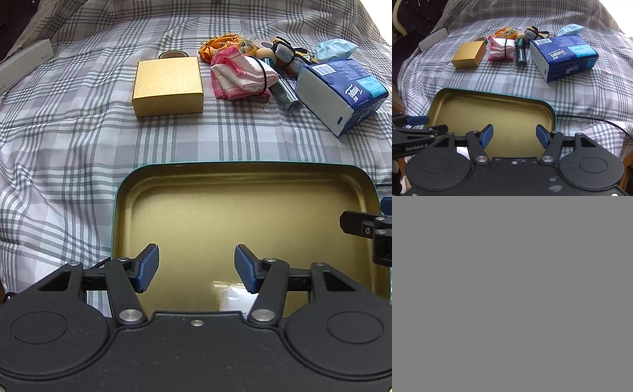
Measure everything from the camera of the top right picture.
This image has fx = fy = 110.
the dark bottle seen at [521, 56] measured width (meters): 0.029
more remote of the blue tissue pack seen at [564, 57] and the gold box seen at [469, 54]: gold box
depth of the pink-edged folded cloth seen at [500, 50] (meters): 0.270
